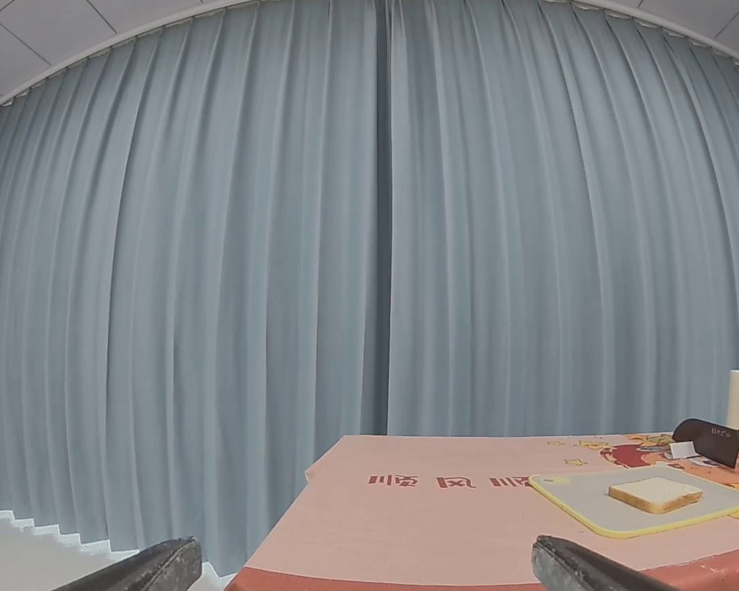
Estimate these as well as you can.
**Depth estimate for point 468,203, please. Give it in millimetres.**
1397

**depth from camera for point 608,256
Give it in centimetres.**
129.5

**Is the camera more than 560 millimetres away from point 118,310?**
Yep.

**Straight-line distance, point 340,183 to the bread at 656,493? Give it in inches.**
53.4

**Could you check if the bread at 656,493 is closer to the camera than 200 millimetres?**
Nope.

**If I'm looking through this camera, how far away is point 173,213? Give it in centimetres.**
145.4

